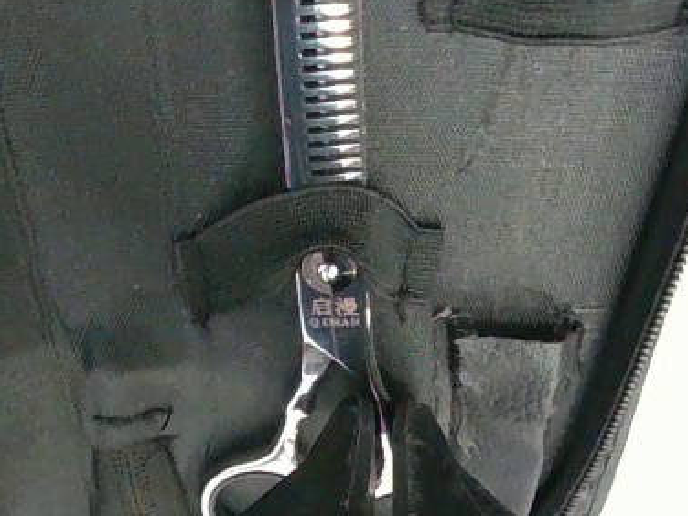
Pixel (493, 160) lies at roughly 12.5 centimetres from the camera.
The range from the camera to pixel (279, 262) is 12.8 centimetres.
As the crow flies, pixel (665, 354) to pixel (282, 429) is 7.8 centimetres.
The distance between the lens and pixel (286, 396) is 14.7 centimetres.
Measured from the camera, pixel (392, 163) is 12.3 centimetres away.
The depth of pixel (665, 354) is 15.6 centimetres.
